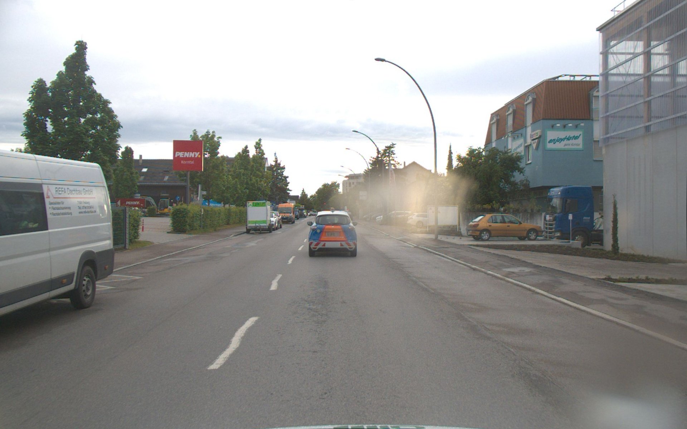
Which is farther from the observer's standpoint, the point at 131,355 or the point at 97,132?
the point at 97,132

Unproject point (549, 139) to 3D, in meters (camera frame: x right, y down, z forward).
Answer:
(15.18, -5.17, 43.87)

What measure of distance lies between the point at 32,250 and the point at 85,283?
1.94m

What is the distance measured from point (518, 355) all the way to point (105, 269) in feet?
25.7

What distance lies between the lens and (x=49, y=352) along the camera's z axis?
678 centimetres

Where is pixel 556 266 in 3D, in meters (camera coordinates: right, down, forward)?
(6.01, 1.52, 16.75)

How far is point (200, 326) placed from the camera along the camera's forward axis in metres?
8.04

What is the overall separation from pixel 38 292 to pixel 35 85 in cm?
2032

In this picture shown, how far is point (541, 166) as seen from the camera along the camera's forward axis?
44.2 metres

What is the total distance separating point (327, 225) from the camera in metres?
19.6

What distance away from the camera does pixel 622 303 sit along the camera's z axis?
996cm

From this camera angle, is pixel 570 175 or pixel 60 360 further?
pixel 570 175

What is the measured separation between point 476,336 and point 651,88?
89.7ft

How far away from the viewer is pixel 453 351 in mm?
6476

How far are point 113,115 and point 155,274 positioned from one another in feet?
46.7

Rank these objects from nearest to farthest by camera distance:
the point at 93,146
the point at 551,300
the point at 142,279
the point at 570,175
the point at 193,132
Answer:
the point at 551,300 → the point at 142,279 → the point at 93,146 → the point at 570,175 → the point at 193,132

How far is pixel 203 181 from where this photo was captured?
1886 inches

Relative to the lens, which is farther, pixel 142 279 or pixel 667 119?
pixel 667 119

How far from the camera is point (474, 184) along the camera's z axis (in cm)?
4494

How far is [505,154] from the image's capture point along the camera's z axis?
4509cm

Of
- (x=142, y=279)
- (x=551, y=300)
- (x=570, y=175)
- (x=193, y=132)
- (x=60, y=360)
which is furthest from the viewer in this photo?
(x=193, y=132)

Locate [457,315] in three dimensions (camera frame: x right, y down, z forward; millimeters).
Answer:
(1628, 1503, 8716)

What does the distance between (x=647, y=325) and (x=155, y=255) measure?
18737 millimetres
